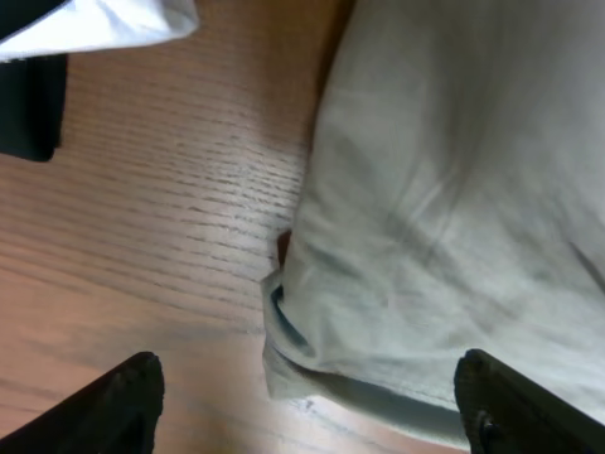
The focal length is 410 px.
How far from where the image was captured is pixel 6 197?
6.92 inches

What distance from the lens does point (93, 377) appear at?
216 mm

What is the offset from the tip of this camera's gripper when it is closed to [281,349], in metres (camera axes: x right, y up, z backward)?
(-0.011, -0.027, -0.107)

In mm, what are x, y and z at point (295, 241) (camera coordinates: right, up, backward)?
(-3, -6, -177)

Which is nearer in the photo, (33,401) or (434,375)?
(434,375)

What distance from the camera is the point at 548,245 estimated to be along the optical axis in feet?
0.564

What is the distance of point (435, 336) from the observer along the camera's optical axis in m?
0.194

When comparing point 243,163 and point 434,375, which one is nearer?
point 243,163

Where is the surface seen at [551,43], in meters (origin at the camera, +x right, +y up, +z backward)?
(0.087, 0.064, -0.140)

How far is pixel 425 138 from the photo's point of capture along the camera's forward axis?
0.156m

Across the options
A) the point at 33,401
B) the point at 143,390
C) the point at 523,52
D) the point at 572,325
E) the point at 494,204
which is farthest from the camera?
the point at 33,401

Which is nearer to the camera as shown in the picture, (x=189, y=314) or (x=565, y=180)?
(x=565, y=180)

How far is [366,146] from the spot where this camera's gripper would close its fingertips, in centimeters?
9.4

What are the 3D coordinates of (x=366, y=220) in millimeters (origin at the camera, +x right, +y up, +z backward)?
(27, 3, -172)

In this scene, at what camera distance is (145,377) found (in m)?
0.088

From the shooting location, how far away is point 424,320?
19.1 cm

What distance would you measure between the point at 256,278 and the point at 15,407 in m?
0.165

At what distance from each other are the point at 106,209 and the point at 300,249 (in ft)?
0.278

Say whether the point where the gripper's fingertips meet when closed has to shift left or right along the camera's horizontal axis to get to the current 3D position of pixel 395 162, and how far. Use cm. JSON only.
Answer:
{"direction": "right", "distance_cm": 3.6}

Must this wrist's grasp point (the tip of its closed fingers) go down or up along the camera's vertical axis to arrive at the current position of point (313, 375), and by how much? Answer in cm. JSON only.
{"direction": "down", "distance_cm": 4.2}

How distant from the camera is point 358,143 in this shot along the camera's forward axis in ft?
0.521

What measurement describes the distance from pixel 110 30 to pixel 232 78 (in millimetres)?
50

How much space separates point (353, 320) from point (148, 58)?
0.140 m

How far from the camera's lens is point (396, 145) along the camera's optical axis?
158 millimetres

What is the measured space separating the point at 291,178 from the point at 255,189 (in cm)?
1.6

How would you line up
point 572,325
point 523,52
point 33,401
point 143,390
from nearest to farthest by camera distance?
point 143,390, point 523,52, point 572,325, point 33,401

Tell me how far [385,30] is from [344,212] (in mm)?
70
